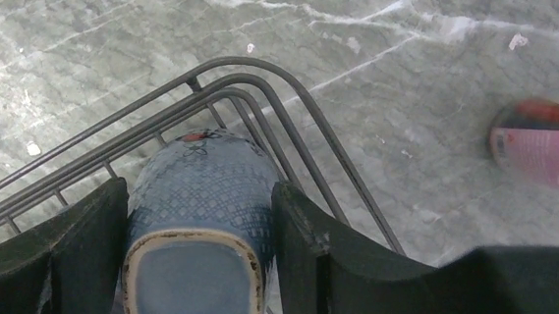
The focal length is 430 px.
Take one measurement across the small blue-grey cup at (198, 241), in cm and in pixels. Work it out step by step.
True size: about 4.4 cm
Endpoints: (129, 234), (273, 249)
Size in the image = sqrt((273 - 129)^2 + (249 - 234)^2) = 145 px
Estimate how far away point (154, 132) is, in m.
0.229
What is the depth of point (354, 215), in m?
0.242
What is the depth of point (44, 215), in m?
0.244
